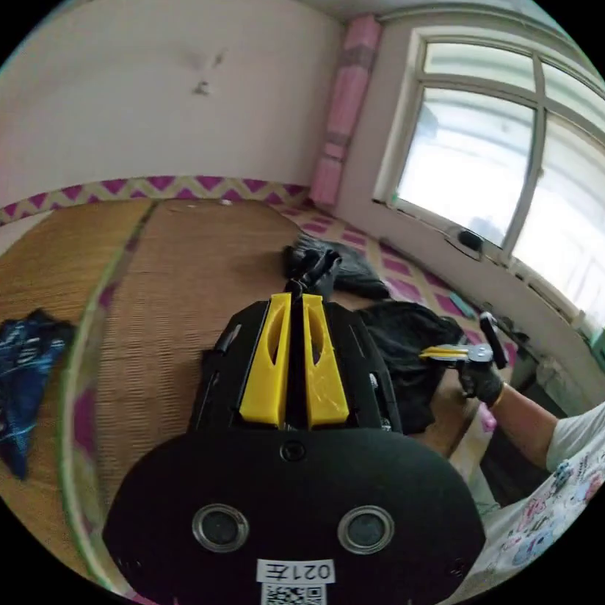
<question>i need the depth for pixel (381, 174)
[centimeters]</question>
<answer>about 163.7 centimeters</answer>
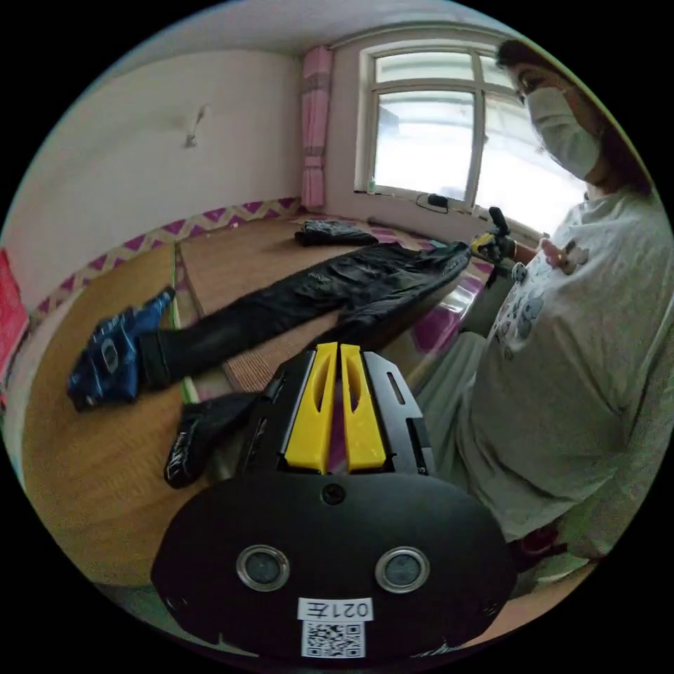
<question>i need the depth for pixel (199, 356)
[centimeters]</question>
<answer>about 40.2 centimeters</answer>
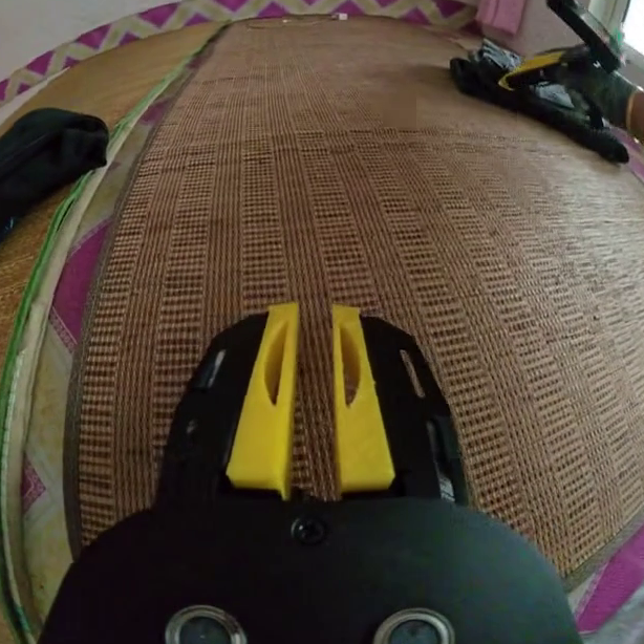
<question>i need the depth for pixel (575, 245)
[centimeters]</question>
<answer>about 30.4 centimeters</answer>
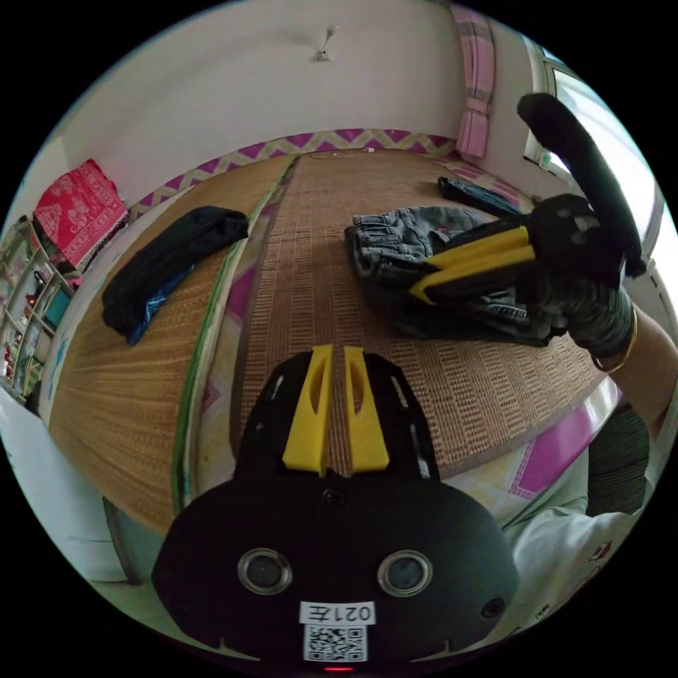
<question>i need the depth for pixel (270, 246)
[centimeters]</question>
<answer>about 43.6 centimeters</answer>
